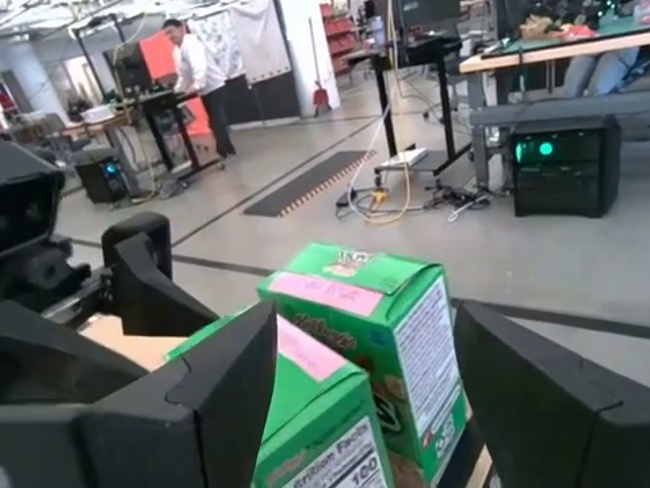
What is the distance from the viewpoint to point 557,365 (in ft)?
0.233

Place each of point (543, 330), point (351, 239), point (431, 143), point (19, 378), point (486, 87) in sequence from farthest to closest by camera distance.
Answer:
point (431, 143) > point (486, 87) > point (351, 239) > point (543, 330) > point (19, 378)

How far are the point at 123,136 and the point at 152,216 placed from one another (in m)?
4.884

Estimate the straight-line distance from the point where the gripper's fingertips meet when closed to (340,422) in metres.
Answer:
0.044

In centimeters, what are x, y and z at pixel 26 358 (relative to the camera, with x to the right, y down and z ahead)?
(-12.8, 4.9, 18.7)

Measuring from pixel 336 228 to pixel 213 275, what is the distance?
850 mm

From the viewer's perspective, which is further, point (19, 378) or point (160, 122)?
point (160, 122)

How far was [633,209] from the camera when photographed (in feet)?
7.735

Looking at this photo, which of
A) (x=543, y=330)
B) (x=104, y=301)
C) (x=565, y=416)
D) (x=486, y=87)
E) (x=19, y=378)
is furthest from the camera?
(x=486, y=87)

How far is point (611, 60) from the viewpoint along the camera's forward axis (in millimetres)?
3216

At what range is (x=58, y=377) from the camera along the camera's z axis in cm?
18.9

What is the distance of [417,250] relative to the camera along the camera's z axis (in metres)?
2.474

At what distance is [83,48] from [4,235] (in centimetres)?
563.2

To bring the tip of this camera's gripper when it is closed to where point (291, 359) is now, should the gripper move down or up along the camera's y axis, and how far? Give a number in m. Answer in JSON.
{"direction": "down", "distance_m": 0.020}

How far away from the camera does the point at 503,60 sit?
2.392 m

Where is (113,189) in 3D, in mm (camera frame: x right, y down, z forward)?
(-2090, -541, 4326)

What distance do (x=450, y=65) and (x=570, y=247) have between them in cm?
161.2

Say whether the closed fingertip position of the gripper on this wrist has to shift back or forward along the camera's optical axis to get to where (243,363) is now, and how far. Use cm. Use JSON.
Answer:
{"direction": "back", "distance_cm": 3.3}

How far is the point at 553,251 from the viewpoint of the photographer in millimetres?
2168

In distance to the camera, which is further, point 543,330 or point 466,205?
point 466,205

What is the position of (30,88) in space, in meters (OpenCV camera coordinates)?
(-3.263, -1.718, 4.843)

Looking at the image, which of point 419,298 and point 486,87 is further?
point 486,87

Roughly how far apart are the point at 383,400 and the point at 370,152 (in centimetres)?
412.5

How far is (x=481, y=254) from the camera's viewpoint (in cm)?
230.5

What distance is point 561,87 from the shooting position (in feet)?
10.015

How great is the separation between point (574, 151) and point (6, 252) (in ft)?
8.780

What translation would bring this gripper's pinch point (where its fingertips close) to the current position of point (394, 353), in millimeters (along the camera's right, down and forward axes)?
(14, 20, 50)
